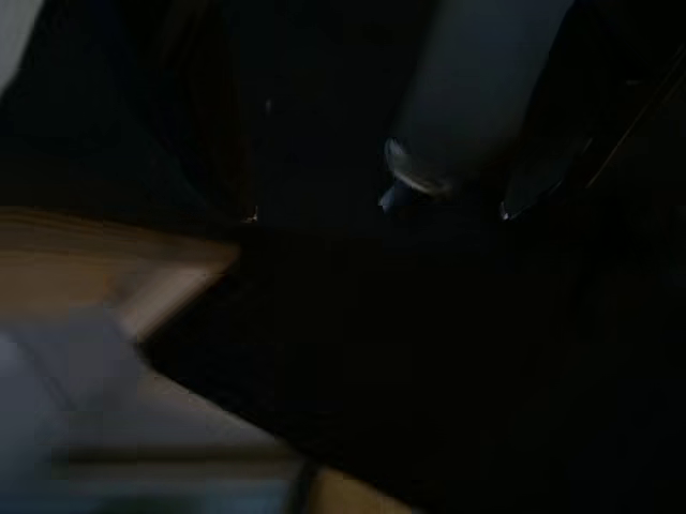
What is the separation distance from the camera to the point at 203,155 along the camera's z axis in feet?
0.259

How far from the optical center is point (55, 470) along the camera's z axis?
2.727 feet

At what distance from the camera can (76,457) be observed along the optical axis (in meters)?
0.831

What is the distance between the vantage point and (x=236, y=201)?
102mm

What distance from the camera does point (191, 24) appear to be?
64mm

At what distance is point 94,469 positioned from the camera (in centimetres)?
81.9
